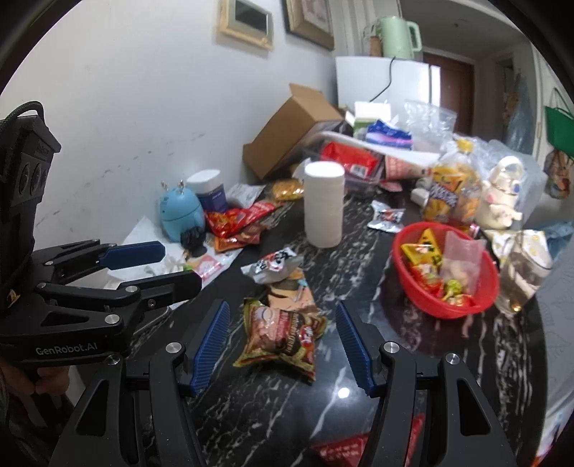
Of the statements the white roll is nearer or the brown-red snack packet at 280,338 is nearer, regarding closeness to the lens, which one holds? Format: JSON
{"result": "the brown-red snack packet is nearer"}

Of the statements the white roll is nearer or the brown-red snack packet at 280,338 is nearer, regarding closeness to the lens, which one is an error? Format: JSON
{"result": "the white roll is nearer"}

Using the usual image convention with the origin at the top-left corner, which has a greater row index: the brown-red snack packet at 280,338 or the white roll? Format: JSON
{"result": "the brown-red snack packet"}

